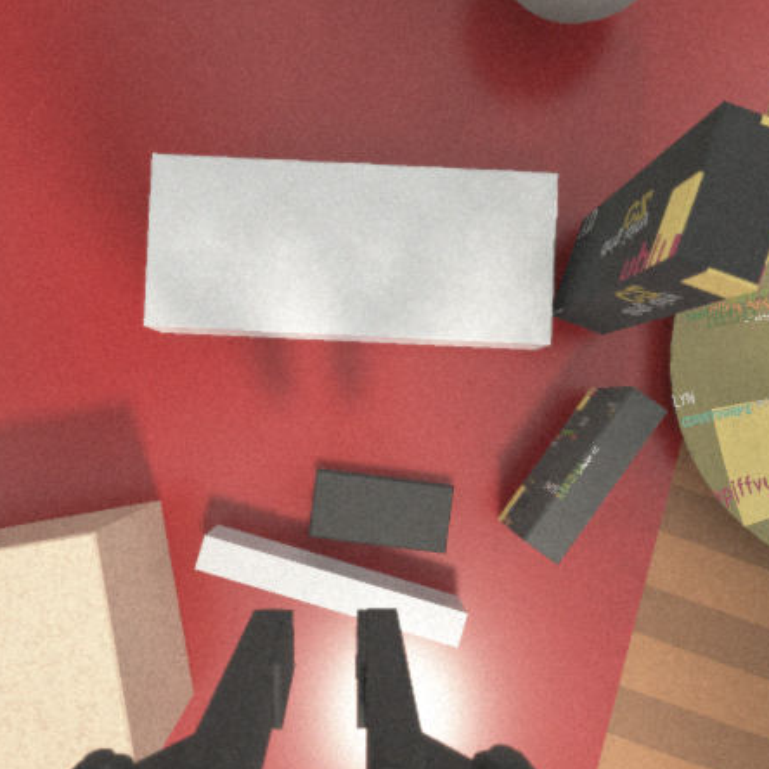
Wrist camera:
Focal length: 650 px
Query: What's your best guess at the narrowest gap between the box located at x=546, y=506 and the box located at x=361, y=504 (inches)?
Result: 0.8
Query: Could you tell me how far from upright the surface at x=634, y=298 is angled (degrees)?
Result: 0
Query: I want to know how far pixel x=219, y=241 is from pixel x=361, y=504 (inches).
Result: 4.3
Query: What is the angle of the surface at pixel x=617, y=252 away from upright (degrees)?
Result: 0
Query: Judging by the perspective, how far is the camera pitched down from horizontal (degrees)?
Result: 87
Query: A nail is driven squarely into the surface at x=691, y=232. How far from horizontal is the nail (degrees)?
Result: 88
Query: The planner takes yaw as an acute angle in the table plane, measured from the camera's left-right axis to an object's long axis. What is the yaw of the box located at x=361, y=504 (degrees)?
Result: 7
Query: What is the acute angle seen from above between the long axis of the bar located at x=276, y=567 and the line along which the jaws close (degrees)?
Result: 17
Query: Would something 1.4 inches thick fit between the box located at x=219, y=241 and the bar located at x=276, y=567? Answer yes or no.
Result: yes
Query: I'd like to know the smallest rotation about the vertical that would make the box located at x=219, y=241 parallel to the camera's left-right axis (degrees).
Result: 3
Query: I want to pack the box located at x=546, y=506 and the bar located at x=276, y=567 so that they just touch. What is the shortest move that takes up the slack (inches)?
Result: 1.3
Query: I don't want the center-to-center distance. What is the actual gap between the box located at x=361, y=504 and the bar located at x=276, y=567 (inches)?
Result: 0.3
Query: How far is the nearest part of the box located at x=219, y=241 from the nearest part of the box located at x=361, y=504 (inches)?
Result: 1.9
